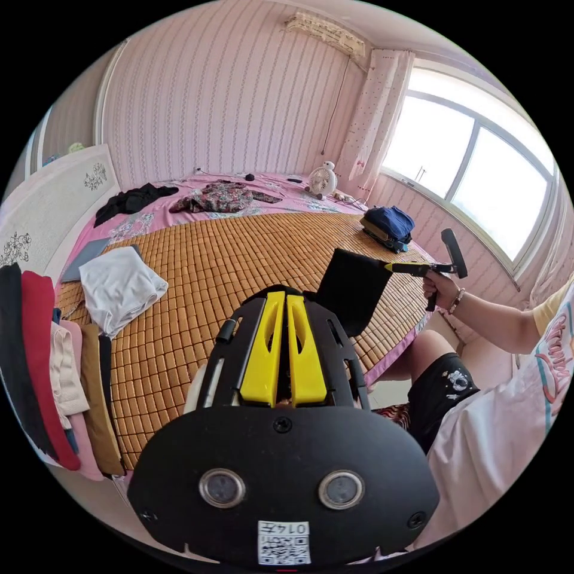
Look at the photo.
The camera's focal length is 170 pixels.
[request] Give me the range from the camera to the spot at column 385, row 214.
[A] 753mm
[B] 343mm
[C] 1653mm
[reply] [A]
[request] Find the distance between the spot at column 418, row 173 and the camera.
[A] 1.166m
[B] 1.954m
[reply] [A]
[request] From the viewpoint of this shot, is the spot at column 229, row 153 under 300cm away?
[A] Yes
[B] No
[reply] [A]
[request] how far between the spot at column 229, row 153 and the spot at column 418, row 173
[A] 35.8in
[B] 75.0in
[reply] [B]
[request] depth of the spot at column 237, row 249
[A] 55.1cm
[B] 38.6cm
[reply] [A]
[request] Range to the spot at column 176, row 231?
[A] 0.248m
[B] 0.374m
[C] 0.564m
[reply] [C]
